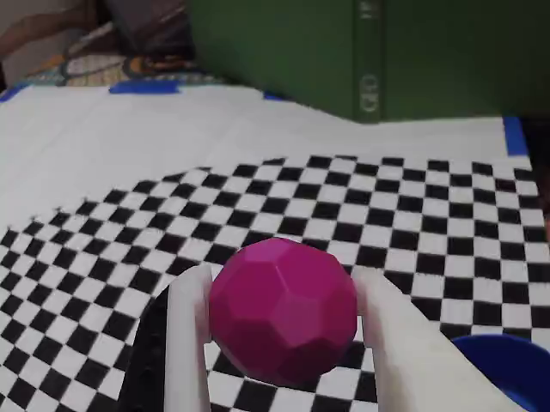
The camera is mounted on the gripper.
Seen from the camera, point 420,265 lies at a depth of 30.4 cm.
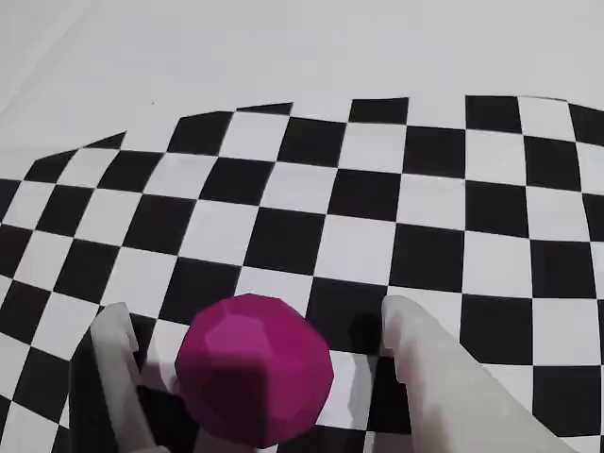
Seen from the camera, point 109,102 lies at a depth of 18.8 cm.
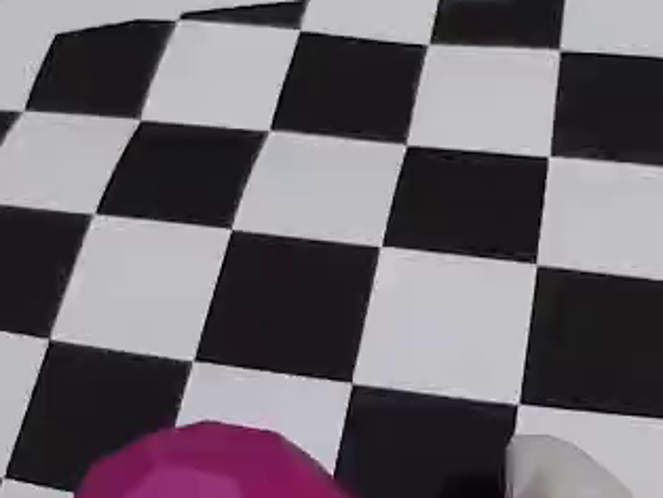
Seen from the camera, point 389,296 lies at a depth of 14.5 cm.
